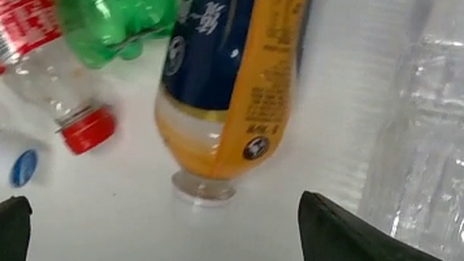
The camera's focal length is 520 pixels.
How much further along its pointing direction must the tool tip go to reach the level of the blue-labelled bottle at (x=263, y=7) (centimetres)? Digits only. 8.7
